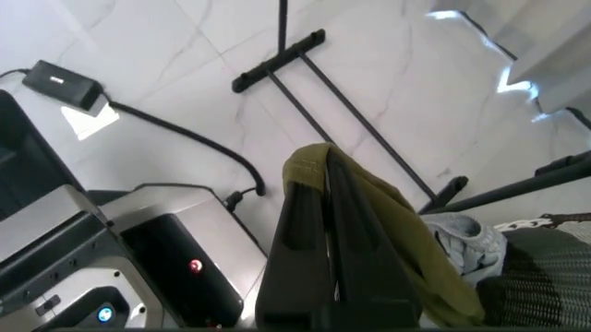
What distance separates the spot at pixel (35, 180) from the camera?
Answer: ~44cm
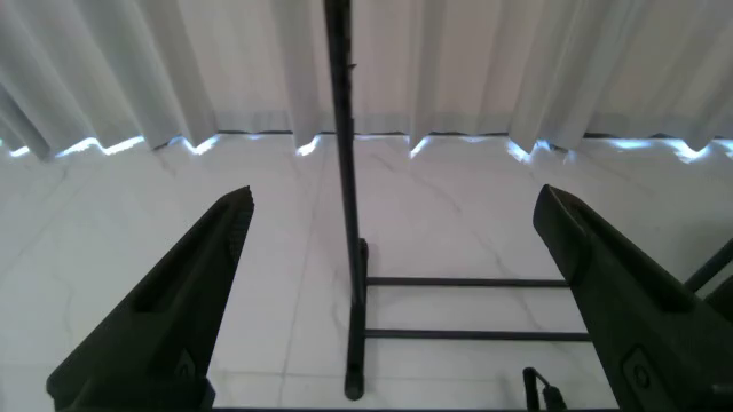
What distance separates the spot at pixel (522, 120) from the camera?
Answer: ~127cm
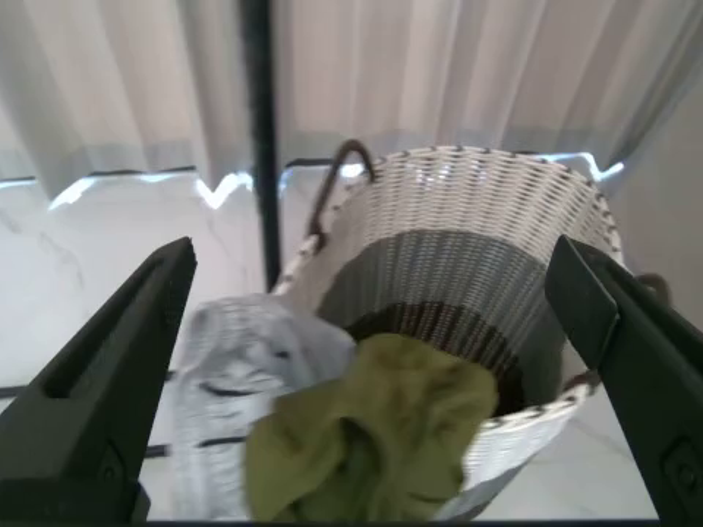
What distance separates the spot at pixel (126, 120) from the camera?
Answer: ~116cm
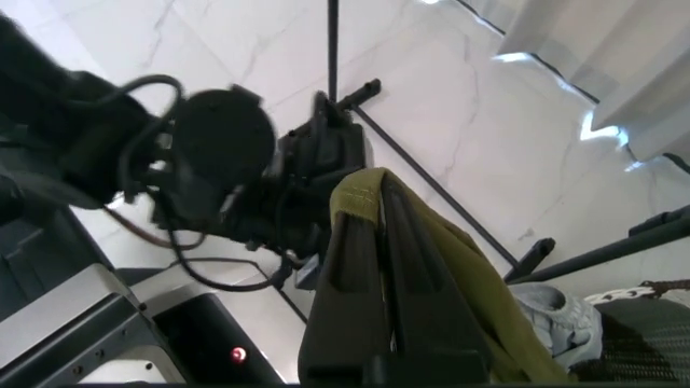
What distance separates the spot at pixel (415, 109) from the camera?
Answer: ~115cm
